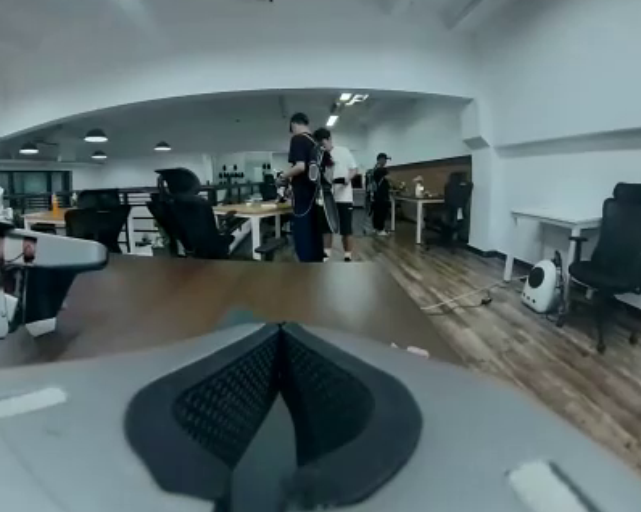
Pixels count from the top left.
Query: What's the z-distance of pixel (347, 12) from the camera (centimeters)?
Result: approx. 196.6 cm
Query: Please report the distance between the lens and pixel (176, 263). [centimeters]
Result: approx. 76.1 cm
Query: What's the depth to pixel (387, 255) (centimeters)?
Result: approx. 329.8 cm
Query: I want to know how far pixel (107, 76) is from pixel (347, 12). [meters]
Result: approx. 3.185 m
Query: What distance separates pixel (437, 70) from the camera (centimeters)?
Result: approx. 229.5 cm
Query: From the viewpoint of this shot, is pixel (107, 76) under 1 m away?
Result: no
